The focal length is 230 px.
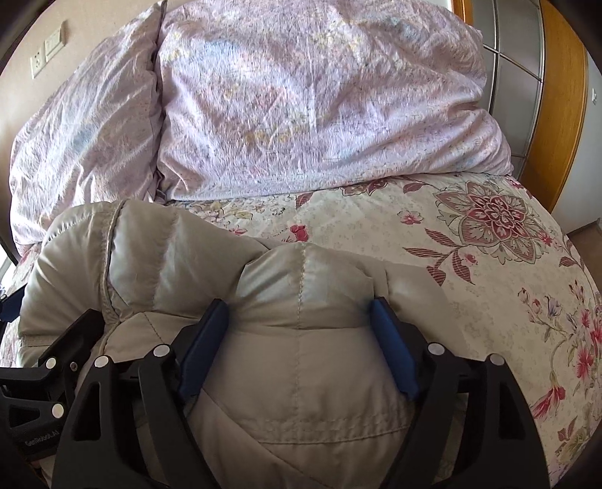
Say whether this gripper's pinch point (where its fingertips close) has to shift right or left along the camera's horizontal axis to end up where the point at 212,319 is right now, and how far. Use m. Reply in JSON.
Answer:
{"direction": "left", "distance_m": 0.040}

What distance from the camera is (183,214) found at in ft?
0.378

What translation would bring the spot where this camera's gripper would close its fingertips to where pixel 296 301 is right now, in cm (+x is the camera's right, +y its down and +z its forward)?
(-0.3, -0.9, -2.1)

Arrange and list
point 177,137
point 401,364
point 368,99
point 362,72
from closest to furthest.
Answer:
point 401,364, point 362,72, point 368,99, point 177,137

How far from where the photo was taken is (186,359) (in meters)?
0.068

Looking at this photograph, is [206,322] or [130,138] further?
[130,138]

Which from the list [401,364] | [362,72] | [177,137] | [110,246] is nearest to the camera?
[401,364]

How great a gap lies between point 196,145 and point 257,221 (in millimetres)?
137

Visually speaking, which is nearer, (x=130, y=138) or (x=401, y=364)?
(x=401, y=364)

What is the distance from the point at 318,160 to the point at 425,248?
0.511 feet

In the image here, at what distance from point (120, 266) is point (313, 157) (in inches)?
9.04

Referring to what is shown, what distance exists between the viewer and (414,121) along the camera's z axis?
0.749 feet

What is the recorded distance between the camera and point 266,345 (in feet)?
0.328

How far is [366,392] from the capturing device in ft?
0.254

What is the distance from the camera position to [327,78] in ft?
0.685

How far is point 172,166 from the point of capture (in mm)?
269

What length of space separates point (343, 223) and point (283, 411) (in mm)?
182

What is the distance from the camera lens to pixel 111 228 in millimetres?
96

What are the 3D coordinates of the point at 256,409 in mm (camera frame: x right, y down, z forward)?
(-17, 64, 72)

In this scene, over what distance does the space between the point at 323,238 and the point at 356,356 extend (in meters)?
0.133

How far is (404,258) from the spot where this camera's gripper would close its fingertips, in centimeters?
11.0

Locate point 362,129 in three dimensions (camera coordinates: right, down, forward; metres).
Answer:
(0.074, -0.136, 0.243)

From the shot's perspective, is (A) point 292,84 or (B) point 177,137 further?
(B) point 177,137

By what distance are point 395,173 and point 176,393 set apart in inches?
11.37

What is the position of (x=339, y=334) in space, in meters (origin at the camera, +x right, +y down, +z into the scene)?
(0.019, 0.043, 0.105)

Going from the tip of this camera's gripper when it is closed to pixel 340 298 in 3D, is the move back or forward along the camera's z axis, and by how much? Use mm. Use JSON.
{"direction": "back", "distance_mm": 21}

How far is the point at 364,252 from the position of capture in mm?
197
